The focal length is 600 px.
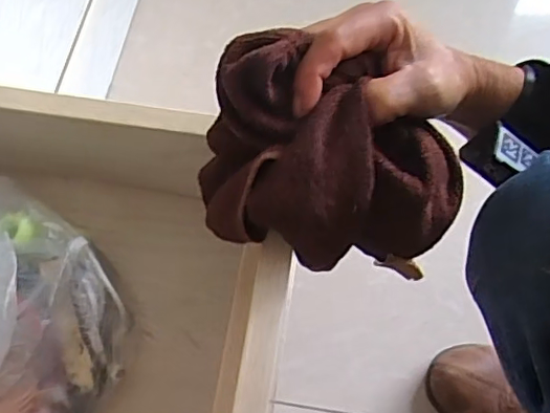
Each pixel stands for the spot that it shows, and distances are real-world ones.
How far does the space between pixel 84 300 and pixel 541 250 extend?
0.303 metres

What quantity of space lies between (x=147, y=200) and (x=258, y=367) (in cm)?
24.5

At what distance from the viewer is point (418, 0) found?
813 millimetres

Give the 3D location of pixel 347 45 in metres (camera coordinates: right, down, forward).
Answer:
(0.039, -0.087, 0.324)

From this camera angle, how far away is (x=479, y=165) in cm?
36.9

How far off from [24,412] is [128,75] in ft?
1.660

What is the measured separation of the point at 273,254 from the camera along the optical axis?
0.344 meters

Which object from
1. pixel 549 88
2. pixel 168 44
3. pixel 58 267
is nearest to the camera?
pixel 549 88

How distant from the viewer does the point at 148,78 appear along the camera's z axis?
0.799 meters

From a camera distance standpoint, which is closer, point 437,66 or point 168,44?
point 437,66

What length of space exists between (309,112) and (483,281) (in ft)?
0.415

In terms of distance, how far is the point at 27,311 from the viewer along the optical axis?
1.292 ft

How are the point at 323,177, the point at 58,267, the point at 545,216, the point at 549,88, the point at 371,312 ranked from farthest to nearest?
the point at 371,312 > the point at 58,267 > the point at 549,88 > the point at 323,177 > the point at 545,216

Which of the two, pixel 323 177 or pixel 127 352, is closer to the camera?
pixel 323 177

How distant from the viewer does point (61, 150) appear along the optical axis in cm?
48.6

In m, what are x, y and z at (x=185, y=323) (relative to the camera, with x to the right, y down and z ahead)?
(-0.072, 0.095, 0.487)

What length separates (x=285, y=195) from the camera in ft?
1.022

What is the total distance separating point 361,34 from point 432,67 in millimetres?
44

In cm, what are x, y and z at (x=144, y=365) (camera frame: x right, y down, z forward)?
(-10.3, 12.5, 47.0)

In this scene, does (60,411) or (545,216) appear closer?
(545,216)

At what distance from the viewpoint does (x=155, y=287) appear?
50.0cm

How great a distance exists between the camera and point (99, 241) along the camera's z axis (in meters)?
0.509

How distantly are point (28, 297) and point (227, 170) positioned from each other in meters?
0.170
